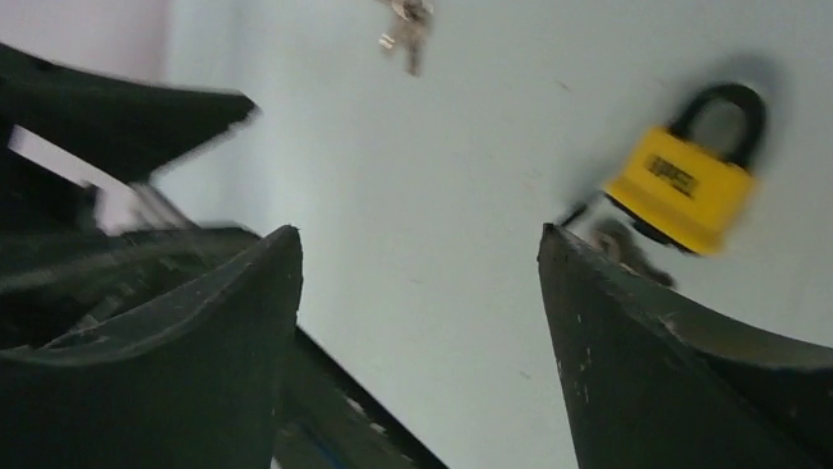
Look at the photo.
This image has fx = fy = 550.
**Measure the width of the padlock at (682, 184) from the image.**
Around 4 centimeters, I'd say.

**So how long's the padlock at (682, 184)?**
I'd put the padlock at (682, 184) at 7 centimeters.

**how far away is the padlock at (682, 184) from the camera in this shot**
About 21 centimeters from the camera.

